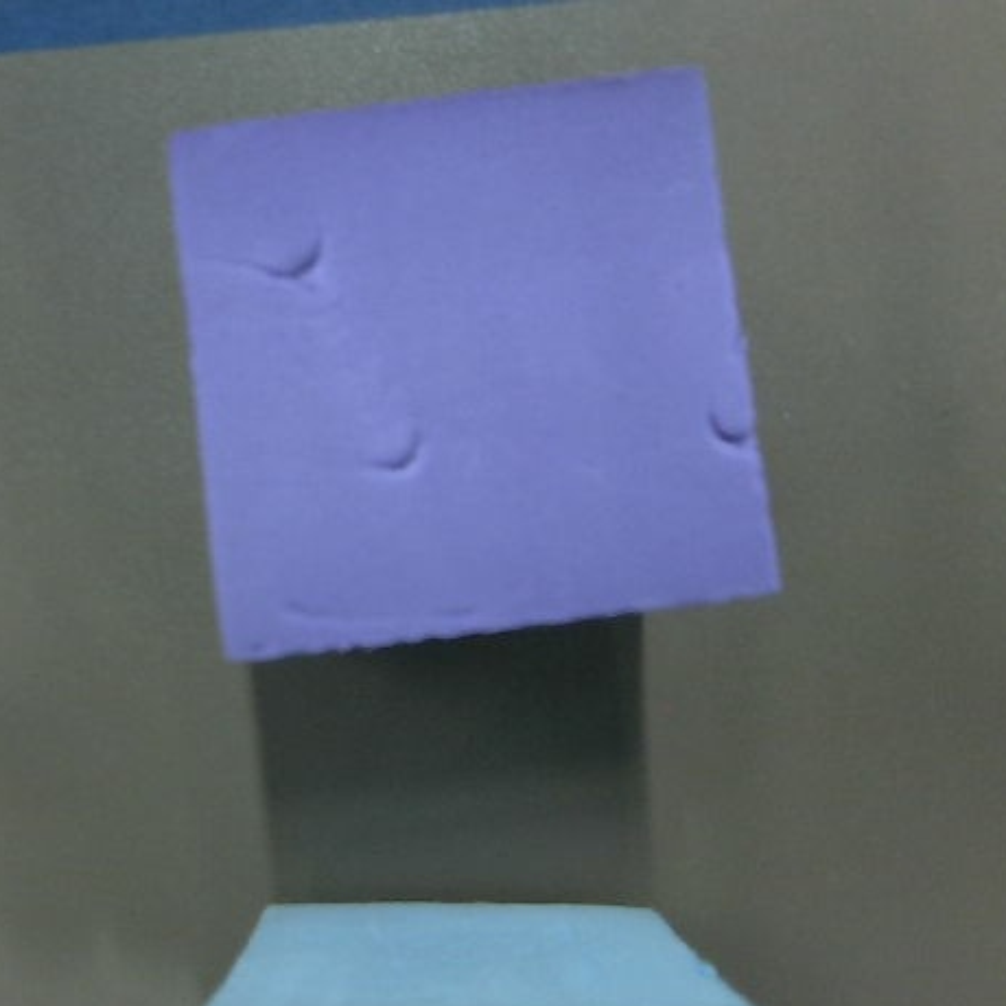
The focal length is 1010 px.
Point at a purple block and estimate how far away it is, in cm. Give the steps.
Location: (475, 416)
Edge pixels: (196, 398), (739, 329)
Size in pixels = sqrt((739 - 196)^2 + (398 - 329)^2) = 547 px
Physical size: about 6.0 cm
Depth = focal length * physical size / size in pixels = 1010 * 6.0 / 547 = 11.1 cm
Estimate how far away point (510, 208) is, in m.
0.11
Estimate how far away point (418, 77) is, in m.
0.17
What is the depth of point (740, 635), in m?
0.17
